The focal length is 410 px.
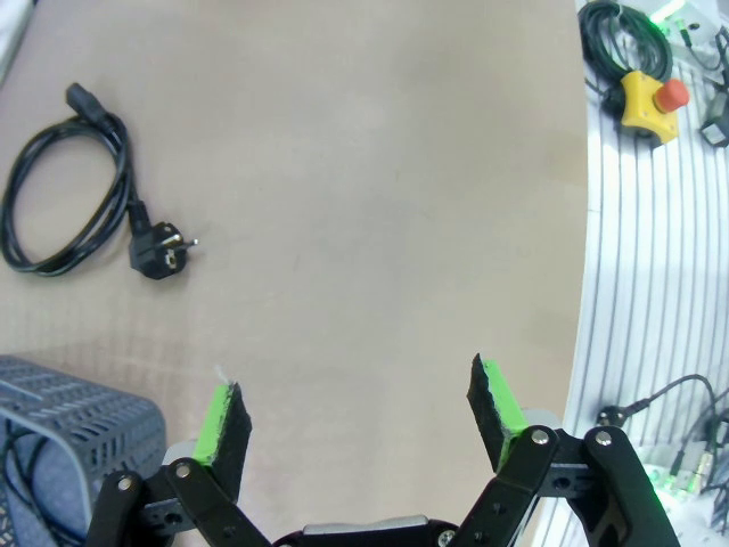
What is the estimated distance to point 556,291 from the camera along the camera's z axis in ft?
0.96

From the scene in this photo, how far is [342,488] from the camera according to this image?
0.28m

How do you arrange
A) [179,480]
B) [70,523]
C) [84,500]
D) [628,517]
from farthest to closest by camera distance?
[70,523] > [84,500] > [179,480] > [628,517]

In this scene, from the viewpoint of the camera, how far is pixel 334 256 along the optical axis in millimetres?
289

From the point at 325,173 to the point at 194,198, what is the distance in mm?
100

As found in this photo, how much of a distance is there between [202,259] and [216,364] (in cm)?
7.7

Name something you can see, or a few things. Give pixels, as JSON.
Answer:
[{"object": "dark cable", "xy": [29, 480]}]

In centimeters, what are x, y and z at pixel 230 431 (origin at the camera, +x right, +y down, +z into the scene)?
(-3.9, 4.4, 11.1)

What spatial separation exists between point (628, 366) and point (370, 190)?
1.304 feet

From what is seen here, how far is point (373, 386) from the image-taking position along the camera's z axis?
28.6 cm

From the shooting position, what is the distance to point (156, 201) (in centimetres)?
28.7

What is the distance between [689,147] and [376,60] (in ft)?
1.64

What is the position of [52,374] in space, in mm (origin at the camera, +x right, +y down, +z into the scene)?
(-256, 78, 264)

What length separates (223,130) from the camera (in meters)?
0.29

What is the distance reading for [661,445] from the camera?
0.43 meters

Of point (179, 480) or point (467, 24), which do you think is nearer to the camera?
point (179, 480)

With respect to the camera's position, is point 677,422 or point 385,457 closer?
point 385,457

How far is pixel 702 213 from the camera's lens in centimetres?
45.3
